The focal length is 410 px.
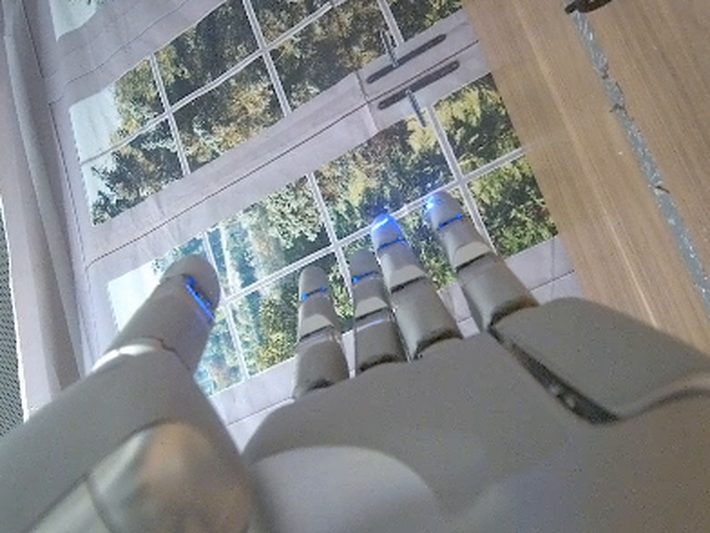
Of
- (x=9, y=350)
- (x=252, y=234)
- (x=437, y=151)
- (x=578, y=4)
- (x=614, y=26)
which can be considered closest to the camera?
(x=578, y=4)

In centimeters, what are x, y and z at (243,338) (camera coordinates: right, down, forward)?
(-16.7, 10.0, 61.4)

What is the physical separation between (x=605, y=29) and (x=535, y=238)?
0.30m

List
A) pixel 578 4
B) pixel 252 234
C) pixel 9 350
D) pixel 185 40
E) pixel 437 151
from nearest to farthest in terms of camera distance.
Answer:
pixel 578 4 → pixel 437 151 → pixel 252 234 → pixel 185 40 → pixel 9 350

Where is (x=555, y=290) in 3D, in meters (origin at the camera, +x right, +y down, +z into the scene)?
(0.257, 0.029, 0.514)

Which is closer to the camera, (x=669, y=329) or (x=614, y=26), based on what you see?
(x=614, y=26)

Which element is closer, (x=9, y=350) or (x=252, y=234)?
(x=252, y=234)

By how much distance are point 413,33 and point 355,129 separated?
0.500ft

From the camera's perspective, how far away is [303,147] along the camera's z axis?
0.63m

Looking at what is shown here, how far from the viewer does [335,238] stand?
23.50 inches

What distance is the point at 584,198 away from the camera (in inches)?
15.60

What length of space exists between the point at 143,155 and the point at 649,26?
28.33 inches

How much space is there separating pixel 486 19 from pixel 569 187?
22.7cm

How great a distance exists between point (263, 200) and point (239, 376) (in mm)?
248

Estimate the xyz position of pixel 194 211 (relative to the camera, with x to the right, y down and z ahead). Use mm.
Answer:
(-260, -82, 667)

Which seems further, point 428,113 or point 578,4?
point 428,113

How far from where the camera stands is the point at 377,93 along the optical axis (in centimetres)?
60.3

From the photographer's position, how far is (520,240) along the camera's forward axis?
20.91 inches

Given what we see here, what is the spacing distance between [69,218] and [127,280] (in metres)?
0.17

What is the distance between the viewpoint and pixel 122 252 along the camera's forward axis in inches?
27.31

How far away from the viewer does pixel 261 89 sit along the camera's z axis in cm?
66.1

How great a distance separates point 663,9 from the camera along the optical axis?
20.7cm

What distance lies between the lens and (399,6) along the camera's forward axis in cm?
60.8
